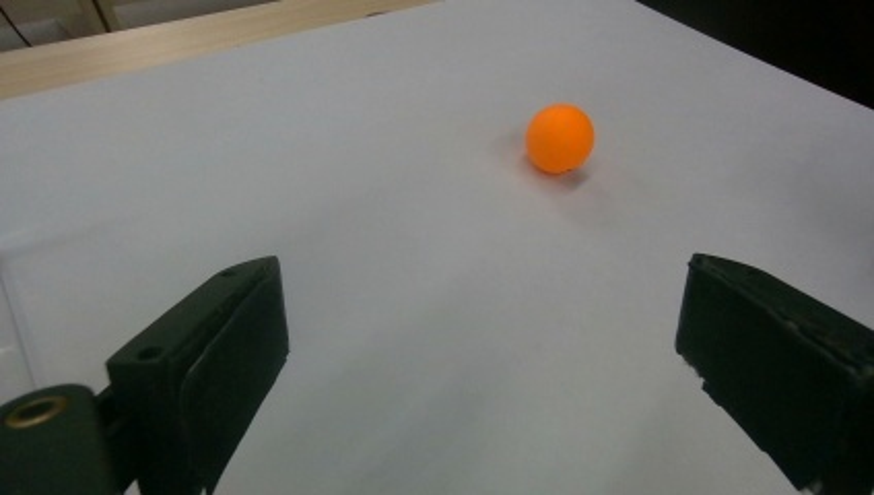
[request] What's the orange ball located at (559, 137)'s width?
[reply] 3.8 cm.
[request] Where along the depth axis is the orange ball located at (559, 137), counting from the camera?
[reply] 25.2 cm.
